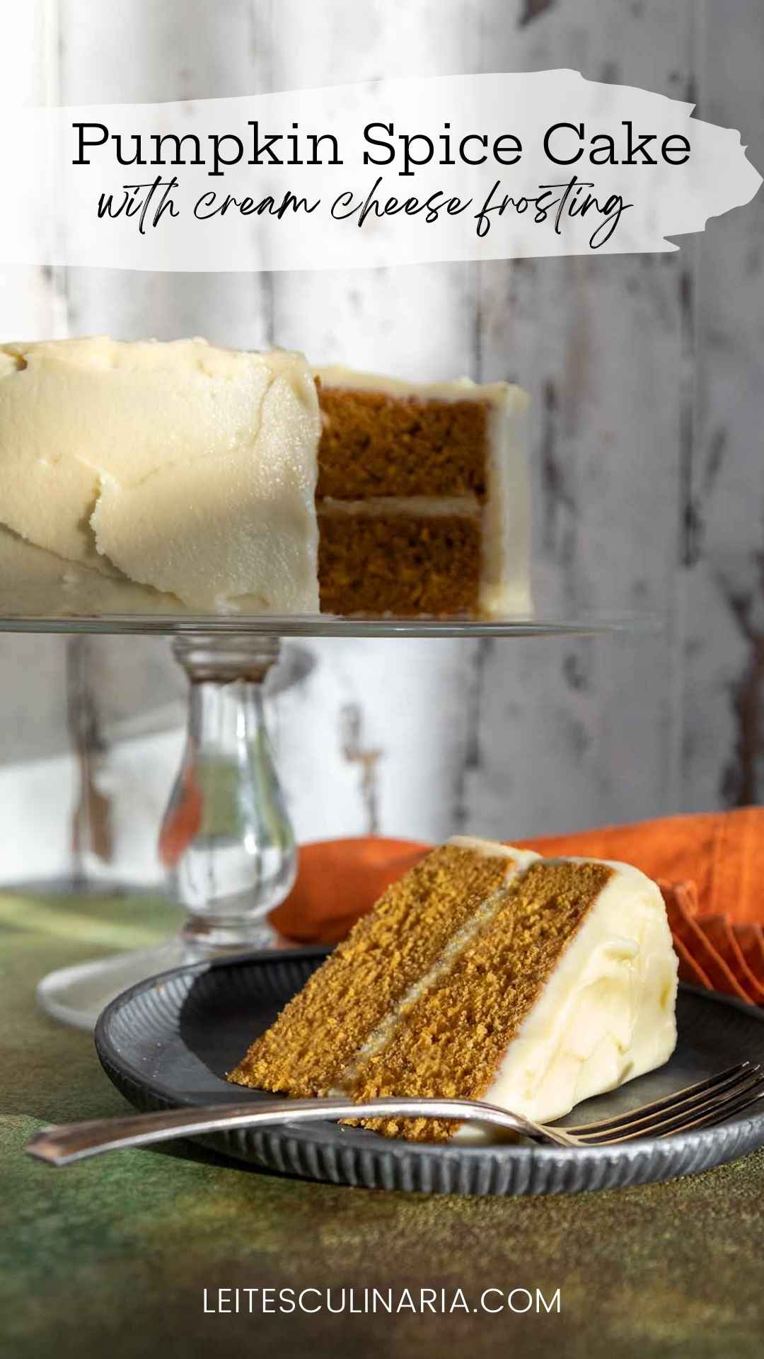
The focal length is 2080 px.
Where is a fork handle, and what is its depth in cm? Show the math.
Position in the image: (245, 1117)
Edge pixels: (29, 1142), (535, 1125)
Span in the image = √((535 − 29)² + (1142 − 1125)²) = 506 px
Physical span ≈ 12.2 cm
Distance from the camera = focal length × physical span / span in the image = 2080 × 12.2 / 506 = 50.2 cm
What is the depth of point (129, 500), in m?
0.679
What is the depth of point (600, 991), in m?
0.577
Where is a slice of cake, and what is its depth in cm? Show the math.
Position in the image: (486, 989)
Edge pixels: (237, 1067), (669, 941)
Span in the image = √((669 − 237)² + (1067 − 941)²) = 450 px
Physical span ≈ 12.6 cm
Distance from the camera = focal length × physical span / span in the image = 2080 × 12.6 / 450 = 58.2 cm
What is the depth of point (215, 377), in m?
0.687
